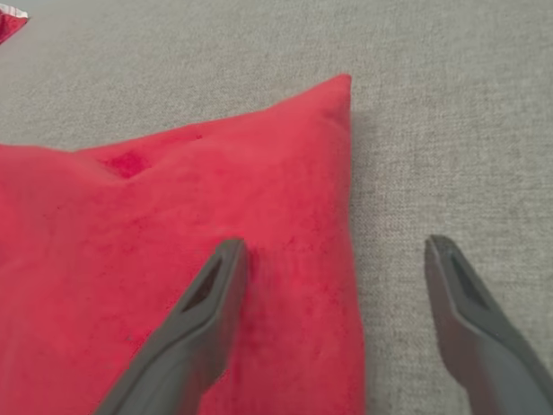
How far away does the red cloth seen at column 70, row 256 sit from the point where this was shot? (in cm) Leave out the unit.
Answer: 13.6
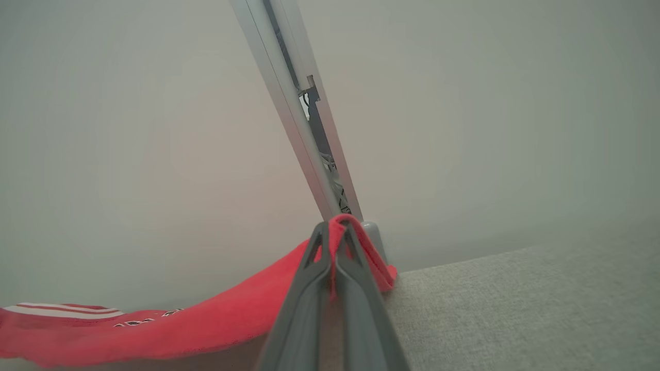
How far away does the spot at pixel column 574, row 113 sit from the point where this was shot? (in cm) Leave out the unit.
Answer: 32.6
